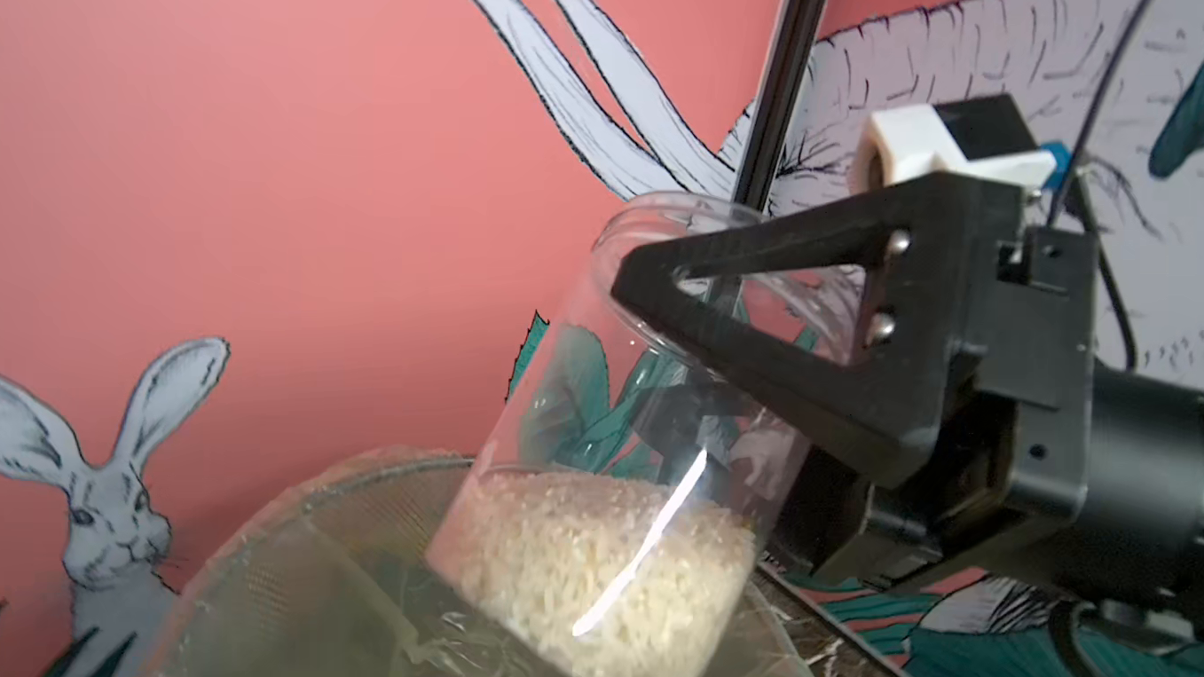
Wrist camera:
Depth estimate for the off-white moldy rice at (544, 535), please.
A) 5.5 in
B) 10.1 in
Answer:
A) 5.5 in
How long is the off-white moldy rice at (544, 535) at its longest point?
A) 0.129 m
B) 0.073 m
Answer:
B) 0.073 m
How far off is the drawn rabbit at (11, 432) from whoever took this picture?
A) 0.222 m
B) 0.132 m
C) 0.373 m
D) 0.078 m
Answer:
C) 0.373 m
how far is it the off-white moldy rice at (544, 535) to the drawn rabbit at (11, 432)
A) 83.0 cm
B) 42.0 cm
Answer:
B) 42.0 cm
